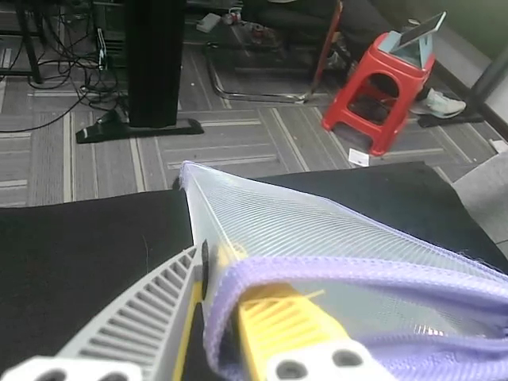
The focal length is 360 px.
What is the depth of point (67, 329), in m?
0.298
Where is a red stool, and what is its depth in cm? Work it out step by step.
Location: (409, 78)
Endpoints: (351, 77), (409, 107)
Size in the image = √((409 - 351)² + (107 - 77)²) = 65 px
Real size ≈ 26.3 cm
Depth = focal length · real size / size in the image = 360 · 26.3 / 65 = 145.7 cm
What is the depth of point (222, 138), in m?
1.437
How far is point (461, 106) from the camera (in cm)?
181.1
